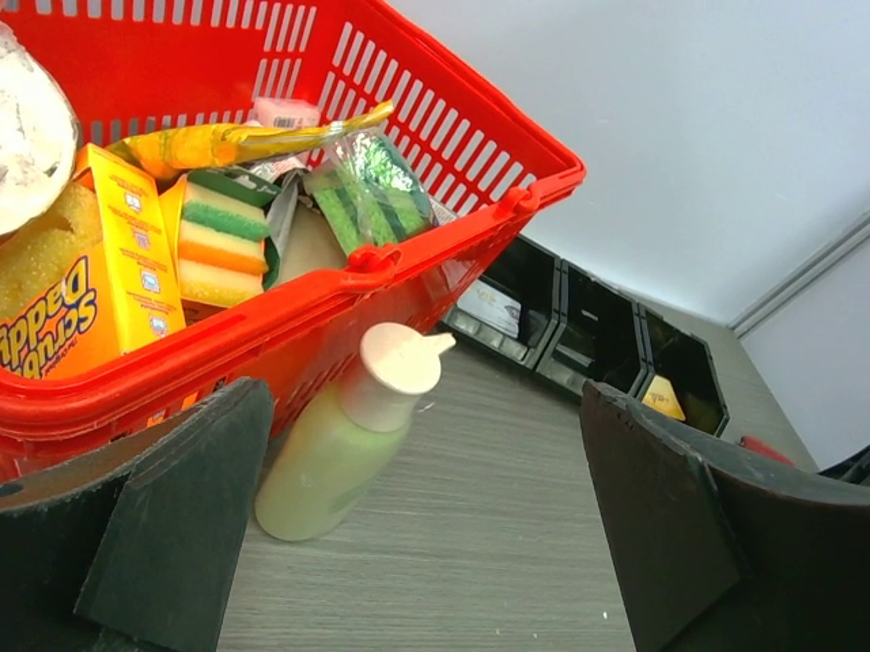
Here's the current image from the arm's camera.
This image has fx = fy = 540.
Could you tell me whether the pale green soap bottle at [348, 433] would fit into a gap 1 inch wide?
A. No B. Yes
A
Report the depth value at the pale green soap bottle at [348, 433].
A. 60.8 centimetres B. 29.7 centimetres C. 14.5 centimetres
B
